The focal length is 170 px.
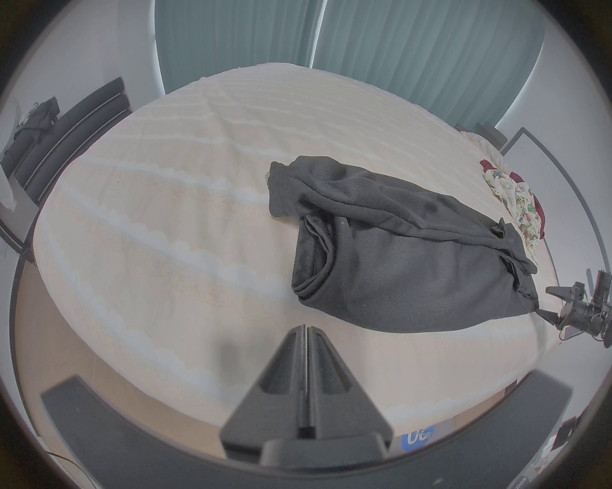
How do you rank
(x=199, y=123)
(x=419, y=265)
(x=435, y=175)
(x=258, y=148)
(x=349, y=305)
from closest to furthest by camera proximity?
1. (x=349, y=305)
2. (x=419, y=265)
3. (x=258, y=148)
4. (x=199, y=123)
5. (x=435, y=175)

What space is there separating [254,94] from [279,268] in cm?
43.9

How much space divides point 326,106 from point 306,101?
50 millimetres

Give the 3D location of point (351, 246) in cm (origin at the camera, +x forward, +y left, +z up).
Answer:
(12.7, -3.6, -0.2)

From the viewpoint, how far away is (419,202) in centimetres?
16.2

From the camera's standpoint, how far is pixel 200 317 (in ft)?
0.31

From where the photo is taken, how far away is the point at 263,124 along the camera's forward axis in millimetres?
229

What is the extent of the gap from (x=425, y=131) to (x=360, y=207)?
1.980ft

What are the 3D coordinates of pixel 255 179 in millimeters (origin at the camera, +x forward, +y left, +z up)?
(164, 53, 69)

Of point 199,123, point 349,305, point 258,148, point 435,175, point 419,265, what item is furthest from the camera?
point 435,175

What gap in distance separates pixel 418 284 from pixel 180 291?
0.19 meters

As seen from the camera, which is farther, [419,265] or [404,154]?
[404,154]

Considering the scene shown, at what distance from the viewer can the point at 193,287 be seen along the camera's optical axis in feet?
0.34

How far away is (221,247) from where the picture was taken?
0.12 meters

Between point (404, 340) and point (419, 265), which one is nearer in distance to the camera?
point (404, 340)

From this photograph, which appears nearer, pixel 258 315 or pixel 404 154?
pixel 258 315

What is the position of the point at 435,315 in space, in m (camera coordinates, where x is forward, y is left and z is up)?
(0.116, -0.115, -0.063)

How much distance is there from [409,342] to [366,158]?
239 mm

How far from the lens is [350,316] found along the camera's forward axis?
0.370 feet

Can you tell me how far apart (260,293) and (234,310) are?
2.2cm

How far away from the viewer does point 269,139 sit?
20.7 centimetres

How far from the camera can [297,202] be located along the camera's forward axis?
0.12 m

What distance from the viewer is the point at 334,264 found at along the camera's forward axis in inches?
4.61
